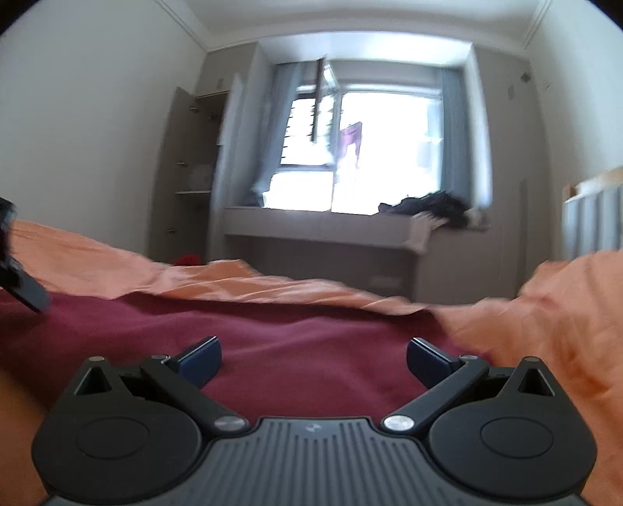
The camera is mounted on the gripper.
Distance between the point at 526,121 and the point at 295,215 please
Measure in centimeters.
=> 187.0 cm
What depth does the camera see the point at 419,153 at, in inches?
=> 96.6 in
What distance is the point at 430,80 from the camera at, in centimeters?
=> 211.1 cm
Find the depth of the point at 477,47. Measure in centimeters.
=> 152.7 cm
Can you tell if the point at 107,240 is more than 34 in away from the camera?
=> Yep
